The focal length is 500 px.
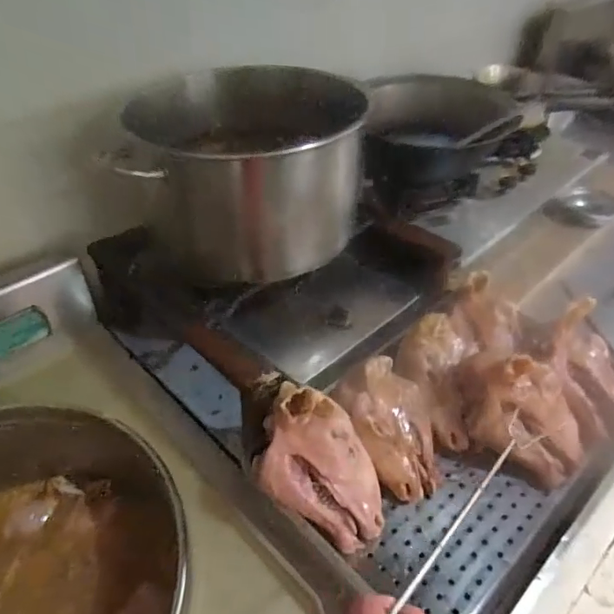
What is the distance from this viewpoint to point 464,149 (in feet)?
3.51

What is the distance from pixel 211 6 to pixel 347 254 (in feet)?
4.77

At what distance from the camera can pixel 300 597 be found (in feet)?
2.12

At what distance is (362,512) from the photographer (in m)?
0.65

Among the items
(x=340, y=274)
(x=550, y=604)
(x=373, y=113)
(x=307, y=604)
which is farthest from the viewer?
(x=550, y=604)

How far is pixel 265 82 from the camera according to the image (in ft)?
2.94

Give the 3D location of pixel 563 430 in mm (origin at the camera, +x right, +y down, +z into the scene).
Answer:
(363, 175, 718)

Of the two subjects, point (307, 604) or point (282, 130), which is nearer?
point (307, 604)

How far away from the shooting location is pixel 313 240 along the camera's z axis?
2.764 feet

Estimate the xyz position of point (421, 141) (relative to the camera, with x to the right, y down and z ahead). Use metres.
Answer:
(0.237, -0.340, 1.050)

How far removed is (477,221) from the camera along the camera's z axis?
112.7cm

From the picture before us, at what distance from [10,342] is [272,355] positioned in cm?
51.3

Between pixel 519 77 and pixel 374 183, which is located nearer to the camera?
pixel 374 183

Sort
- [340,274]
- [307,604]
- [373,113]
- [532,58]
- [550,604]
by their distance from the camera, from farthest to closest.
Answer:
1. [532,58]
2. [550,604]
3. [373,113]
4. [340,274]
5. [307,604]

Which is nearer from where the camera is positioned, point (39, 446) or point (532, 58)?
point (39, 446)

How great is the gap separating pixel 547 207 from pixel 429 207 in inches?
11.80

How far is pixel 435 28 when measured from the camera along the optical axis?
1970 millimetres

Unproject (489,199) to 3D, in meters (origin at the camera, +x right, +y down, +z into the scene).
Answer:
(0.405, -0.238, 1.129)

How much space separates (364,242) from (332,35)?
144.7cm

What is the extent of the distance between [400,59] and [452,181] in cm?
119.1

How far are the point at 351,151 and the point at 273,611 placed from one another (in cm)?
66.9

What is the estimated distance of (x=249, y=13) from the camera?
1.92 meters

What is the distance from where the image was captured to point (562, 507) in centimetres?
70.8
